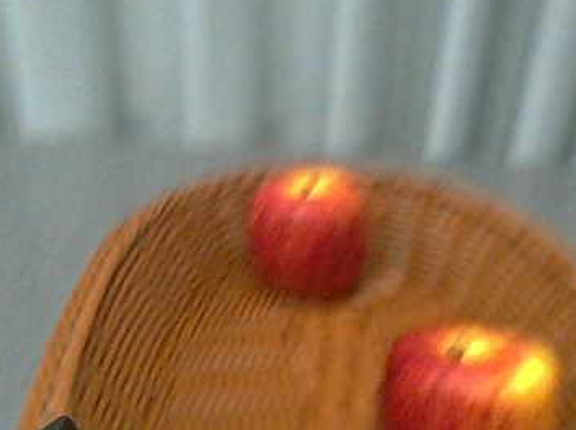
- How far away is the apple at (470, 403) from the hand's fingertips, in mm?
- 137 millimetres
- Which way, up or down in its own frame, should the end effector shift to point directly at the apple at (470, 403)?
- down
